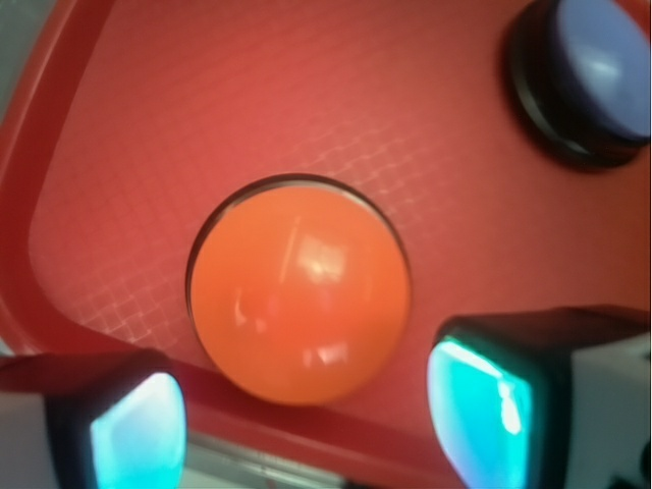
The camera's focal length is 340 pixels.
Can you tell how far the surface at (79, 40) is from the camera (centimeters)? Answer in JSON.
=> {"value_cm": 13.2}
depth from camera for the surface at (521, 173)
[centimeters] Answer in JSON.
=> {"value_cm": 14.6}
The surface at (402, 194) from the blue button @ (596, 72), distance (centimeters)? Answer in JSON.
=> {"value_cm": 9.0}
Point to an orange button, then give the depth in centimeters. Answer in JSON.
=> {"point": [301, 290], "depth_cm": 10.2}
